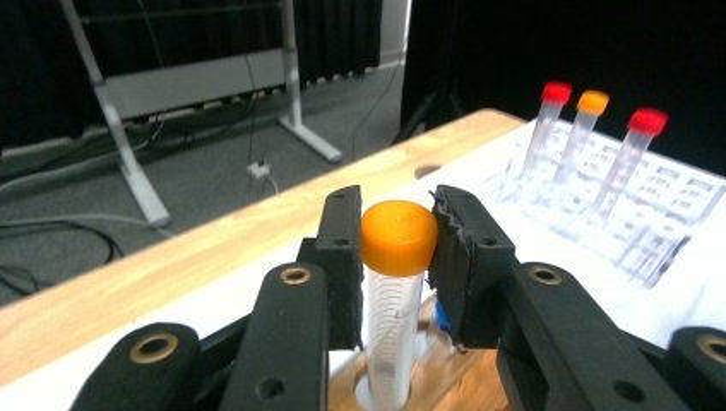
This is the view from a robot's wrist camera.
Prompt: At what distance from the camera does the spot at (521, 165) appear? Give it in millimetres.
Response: 363mm.

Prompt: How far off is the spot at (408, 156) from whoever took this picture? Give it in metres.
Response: 0.508m.

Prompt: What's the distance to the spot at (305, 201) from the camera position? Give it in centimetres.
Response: 42.0cm.

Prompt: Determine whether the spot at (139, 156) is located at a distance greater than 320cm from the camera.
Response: No.

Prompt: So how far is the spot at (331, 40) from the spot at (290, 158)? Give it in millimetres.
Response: 1026mm.

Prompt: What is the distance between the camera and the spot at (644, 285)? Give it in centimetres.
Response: 31.0cm.

